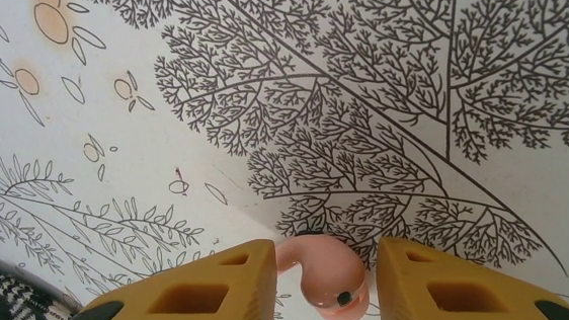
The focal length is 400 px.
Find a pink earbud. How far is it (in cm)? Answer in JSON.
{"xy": [334, 286], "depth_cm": 8.7}
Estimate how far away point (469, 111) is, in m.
0.073
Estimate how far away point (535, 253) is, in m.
0.079
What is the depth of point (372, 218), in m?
0.090
